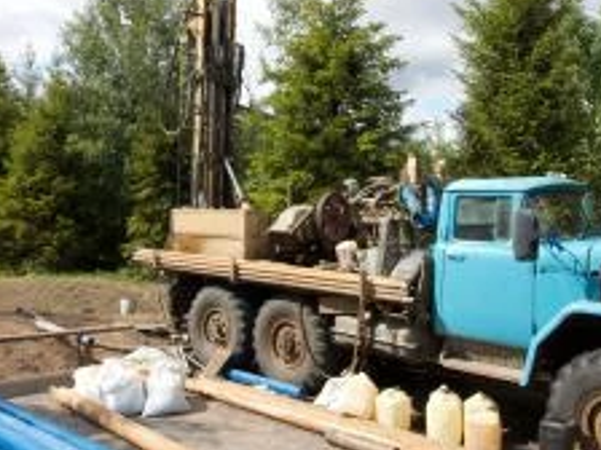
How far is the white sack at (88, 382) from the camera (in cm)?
712.9
